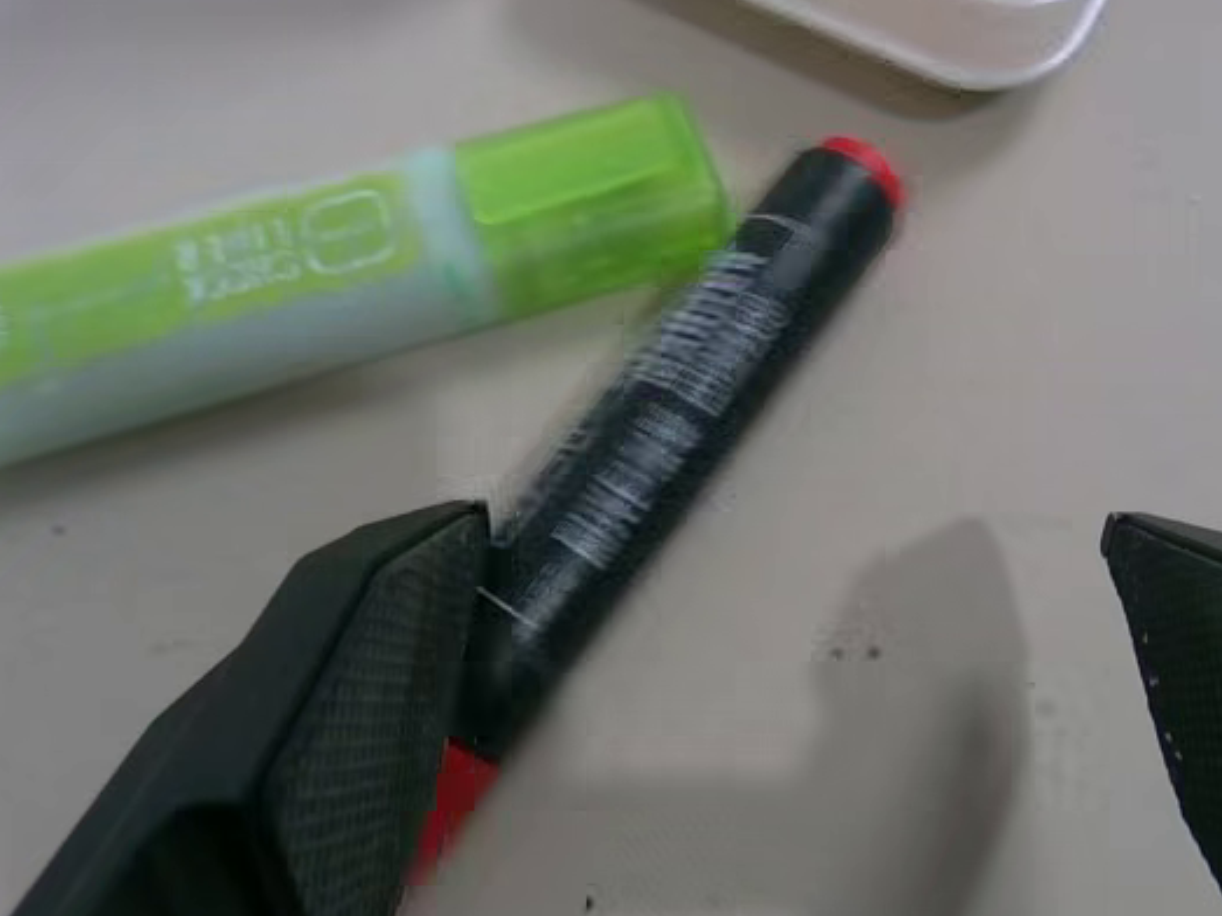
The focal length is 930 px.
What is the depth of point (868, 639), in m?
0.113
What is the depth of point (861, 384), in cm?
12.4
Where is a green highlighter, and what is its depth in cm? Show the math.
Location: (141, 328)
Edge pixels: (316, 183), (364, 359)
Size in the image = sqrt((364 - 316)**2 + (359 - 183)**2) = 182 px
Real size ~ 2.3 cm
Distance from the camera = focal length * real size / size in the image = 930 * 2.3 / 182 = 11.8 cm
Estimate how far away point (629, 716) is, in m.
0.109
